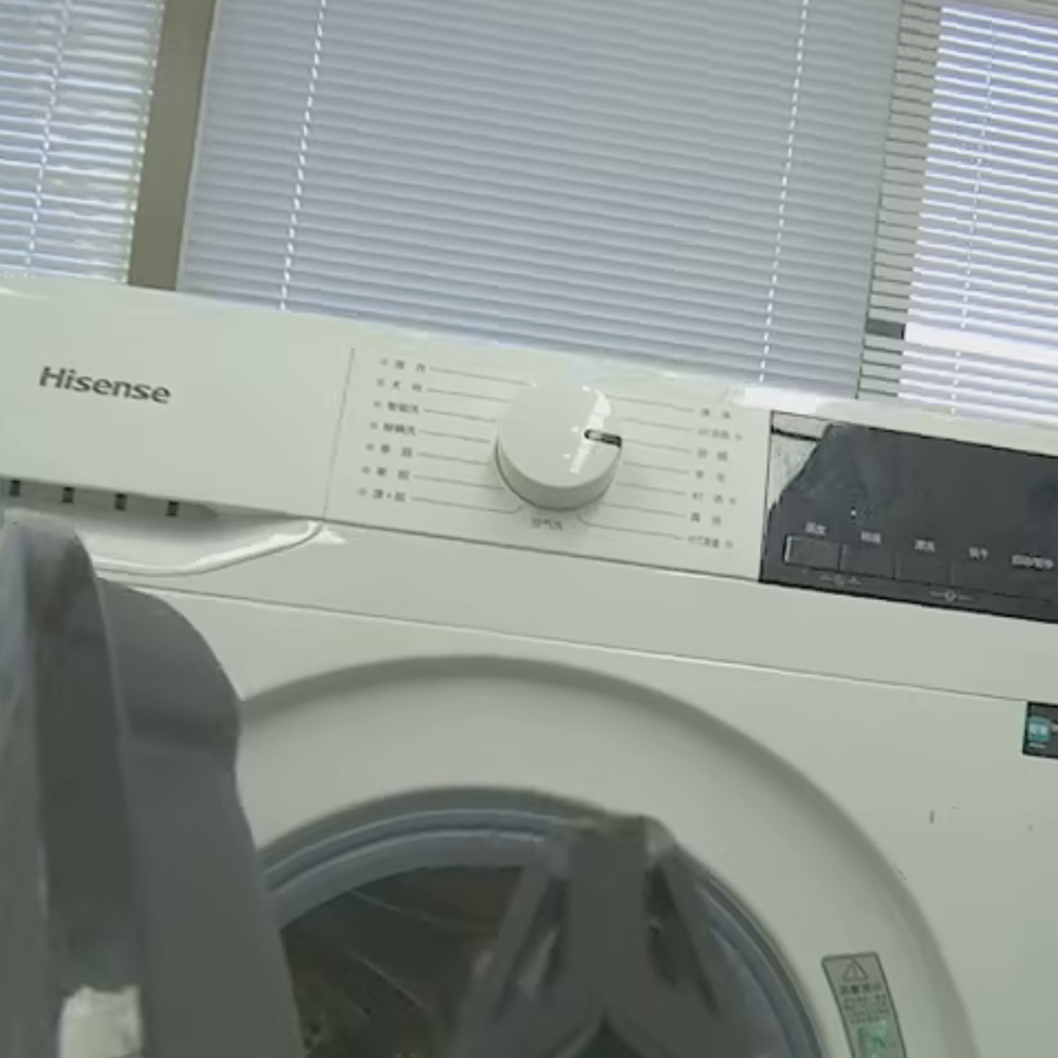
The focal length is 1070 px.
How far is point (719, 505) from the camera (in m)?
0.48
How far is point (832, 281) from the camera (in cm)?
129.4
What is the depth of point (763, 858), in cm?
47.9
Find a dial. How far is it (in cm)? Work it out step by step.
Pixel: (556, 448)
Endpoints: (558, 384), (558, 510)
Size in pixels = 510 - 384 = 126 px
Real size ≈ 5.7 cm
Depth = focal length * real size / size in pixels = 1070 * 5.7 / 126 = 48.4 cm
